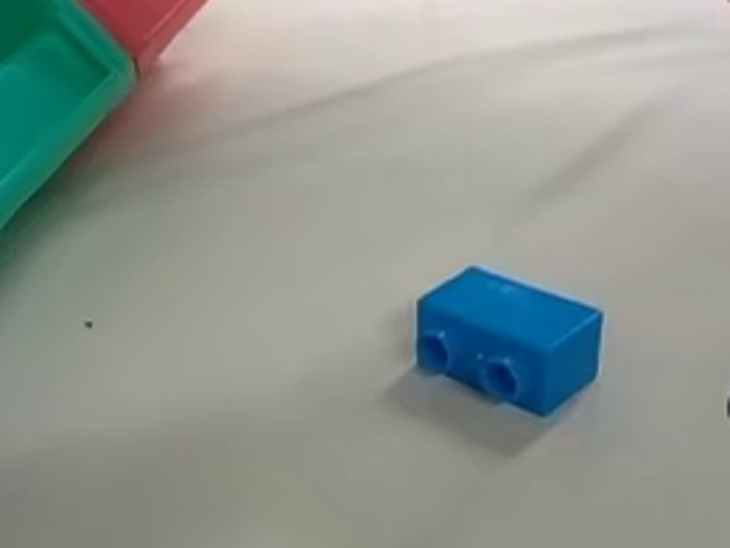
Checking: how far is the spot at pixel (496, 65) from my camera right now? Use a full sentence.
From where the picture was taken, the spot at pixel (496, 65) is about 407 mm away.
How far is the spot at pixel (146, 202) from the spot at pixel (496, 65)? Use a full sentence.
Going straight from the spot at pixel (146, 202) to the spot at pixel (496, 65) covers 153 mm.
ok so the spot at pixel (697, 37) and the spot at pixel (23, 99), which one is further away from the camera in this shot
Use a full sentence.
From the camera's viewpoint, the farther of the spot at pixel (697, 37) and the spot at pixel (23, 99) is the spot at pixel (697, 37).
depth of the spot at pixel (32, 15)
Use a full sentence.
From the lens, the spot at pixel (32, 15) is about 321 mm away.
how far is the spot at pixel (34, 54) from the spot at pixel (32, 15) in real life
Use a full sentence.
distance from the spot at pixel (32, 15) to the spot at pixel (34, 54) is roughly 27 mm
What's the range from the camera to the spot at pixel (378, 155)? Use a full sentence.
From where the picture was taken, the spot at pixel (378, 155) is about 338 mm away.
